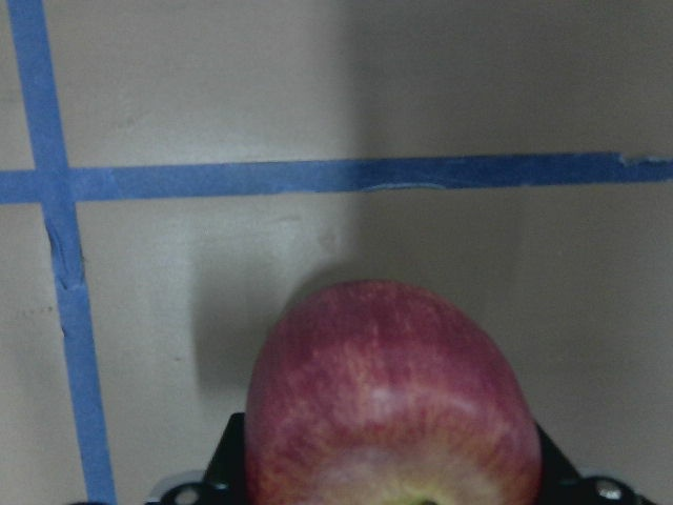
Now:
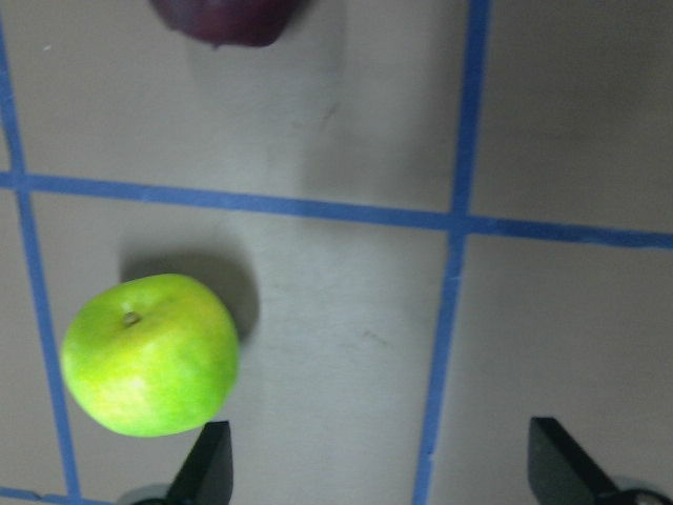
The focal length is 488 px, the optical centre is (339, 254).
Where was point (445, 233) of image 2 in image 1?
[37, 205]
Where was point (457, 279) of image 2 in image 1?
[83, 284]
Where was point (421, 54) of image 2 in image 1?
out of view
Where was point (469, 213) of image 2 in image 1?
[69, 163]
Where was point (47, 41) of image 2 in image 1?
out of view
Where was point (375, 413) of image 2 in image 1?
out of view
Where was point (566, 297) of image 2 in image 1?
[272, 290]
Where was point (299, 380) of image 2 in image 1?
out of view
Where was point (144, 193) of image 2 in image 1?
out of view
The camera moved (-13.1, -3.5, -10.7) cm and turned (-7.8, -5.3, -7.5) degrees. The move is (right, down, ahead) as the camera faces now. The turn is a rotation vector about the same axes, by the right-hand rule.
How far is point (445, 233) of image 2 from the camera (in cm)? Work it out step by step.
Same point in image 1: (37, 205)
Lens distortion: small
Corrected for the turn = (37, 205) rotated by (7.8, 5.3, 7.5) degrees = (102, 105)
Shift in x = 102 - 445 = -343 px
Pixels from centre = 102 - 339 = -237 px
Depth = (focal length · move right - pixels from centre · move ahead) / shift = (488 · (-13.1) - (-237) · (-10.7)) / (-343) = (-6392.8 - 2535.9) / (-343) = -8928.7 / (-343) = 26.0 cm
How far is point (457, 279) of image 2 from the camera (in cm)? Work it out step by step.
Same point in image 1: (83, 284)
Lens distortion: small
Corrected for the turn = (83, 284) rotated by (7.8, 5.3, 7.5) degrees = (139, 188)
Shift in x = 139 - 457 = -318 px
Pixels from centre = 139 - 339 = -200 px
Depth = (focal length · move right - pixels from centre · move ahead) / shift = (488 · (-13.1) - (-200) · (-10.7)) / (-318) = (-6392.8 - 2140) / (-318) = -8532.8 / (-318) = 26.8 cm
